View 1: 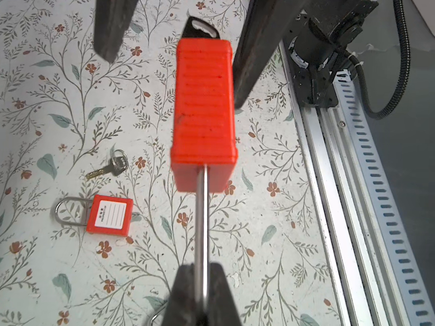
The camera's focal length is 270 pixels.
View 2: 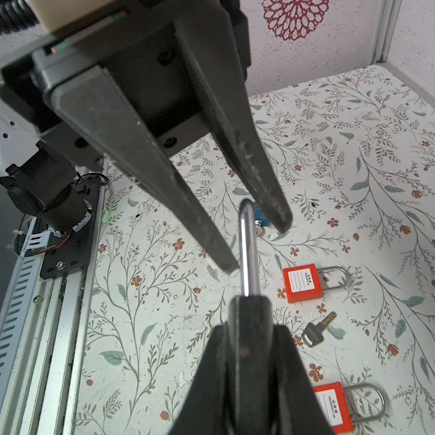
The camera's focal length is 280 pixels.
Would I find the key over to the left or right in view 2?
Right.
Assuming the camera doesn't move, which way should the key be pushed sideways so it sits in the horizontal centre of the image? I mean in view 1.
Right.
